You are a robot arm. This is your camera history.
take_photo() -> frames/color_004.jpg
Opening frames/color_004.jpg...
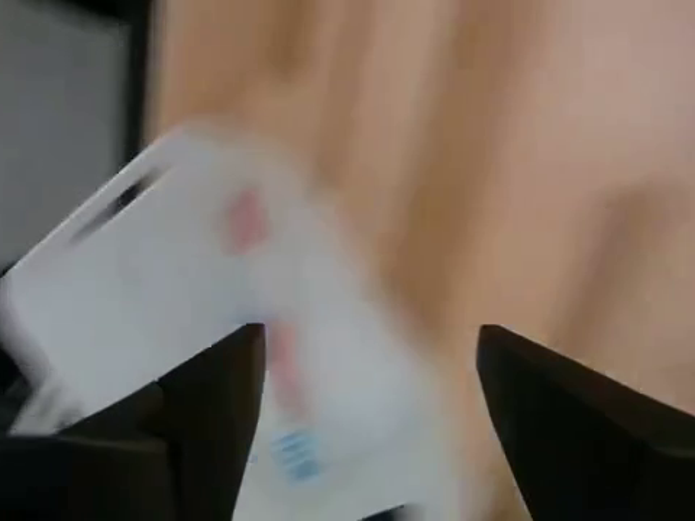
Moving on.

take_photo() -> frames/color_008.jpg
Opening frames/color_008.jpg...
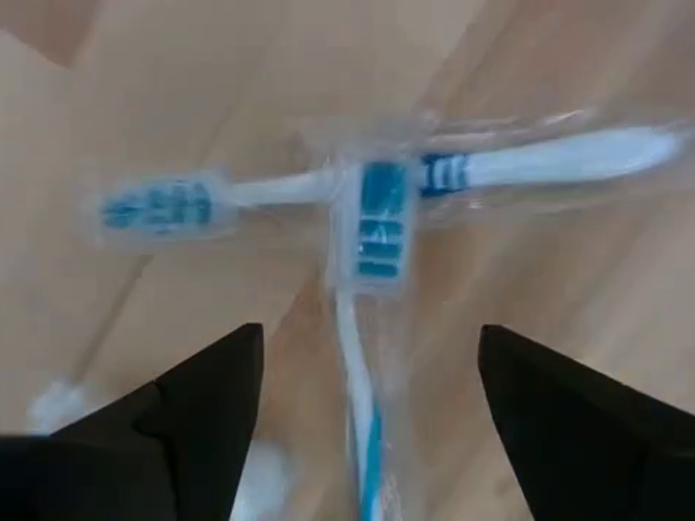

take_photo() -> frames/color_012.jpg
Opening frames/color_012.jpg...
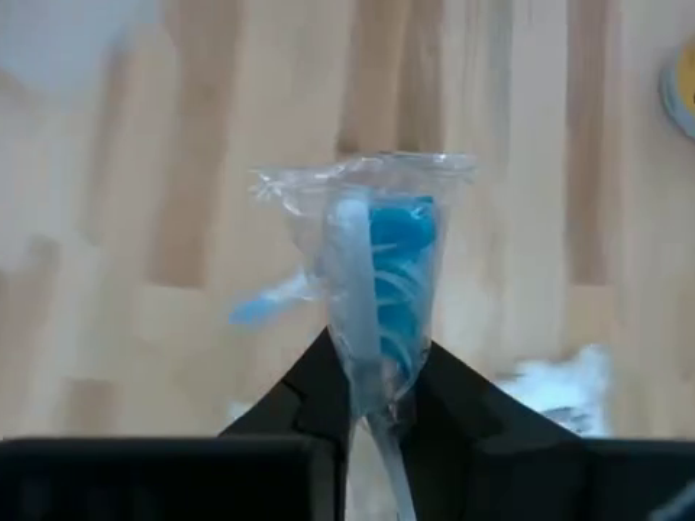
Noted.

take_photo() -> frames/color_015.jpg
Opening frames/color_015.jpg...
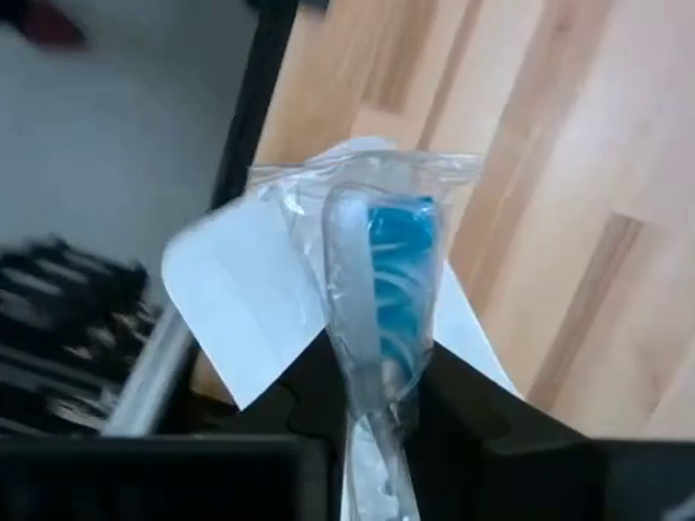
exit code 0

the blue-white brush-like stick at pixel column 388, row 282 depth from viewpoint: 0.08m
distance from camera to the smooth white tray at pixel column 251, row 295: 0.24m
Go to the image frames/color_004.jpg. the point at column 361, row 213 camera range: 0.24m
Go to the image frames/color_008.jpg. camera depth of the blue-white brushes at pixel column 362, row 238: 0.12m
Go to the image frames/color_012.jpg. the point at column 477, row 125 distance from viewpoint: 0.37m
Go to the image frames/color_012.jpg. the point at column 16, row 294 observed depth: 0.34m
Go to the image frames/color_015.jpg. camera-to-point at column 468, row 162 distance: 0.30m
